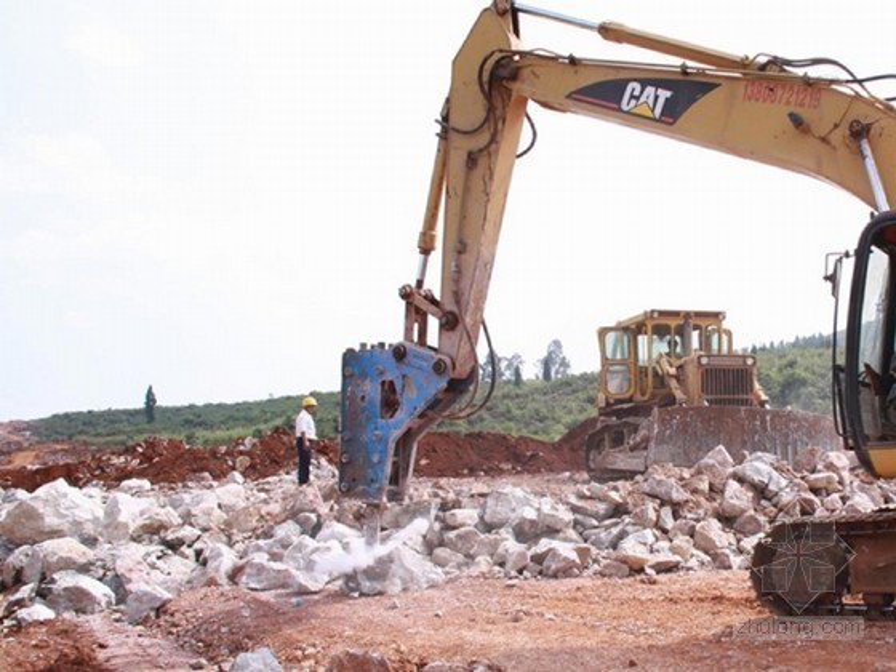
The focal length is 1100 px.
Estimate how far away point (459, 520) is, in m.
10.617
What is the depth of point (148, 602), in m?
8.500
